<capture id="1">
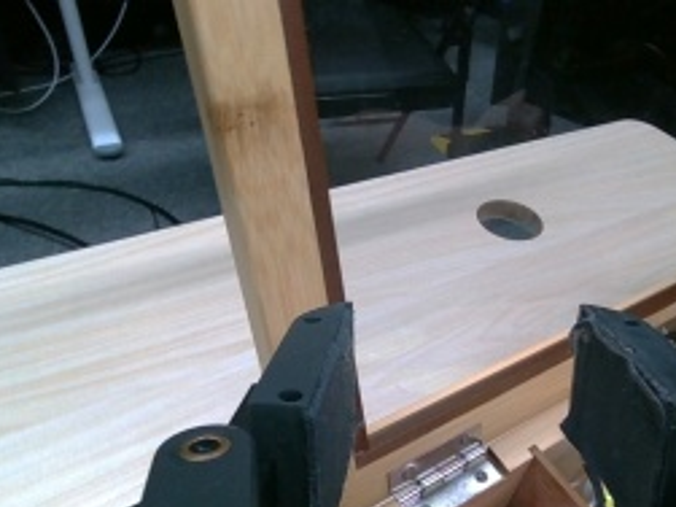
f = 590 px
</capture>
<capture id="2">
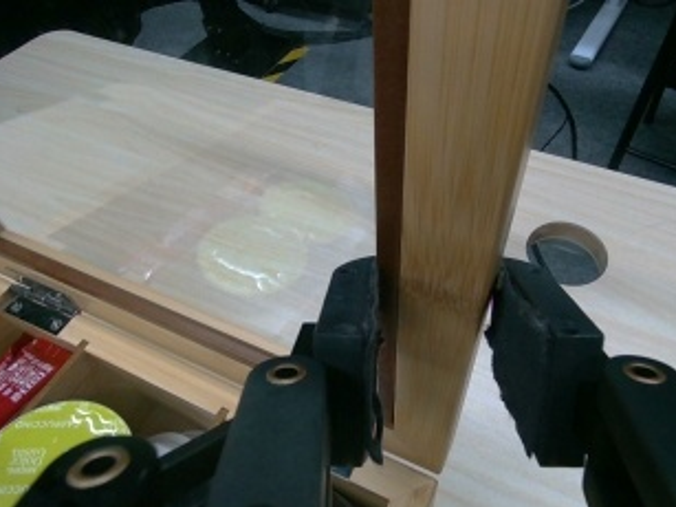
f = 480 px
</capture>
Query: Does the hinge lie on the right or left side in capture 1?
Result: right
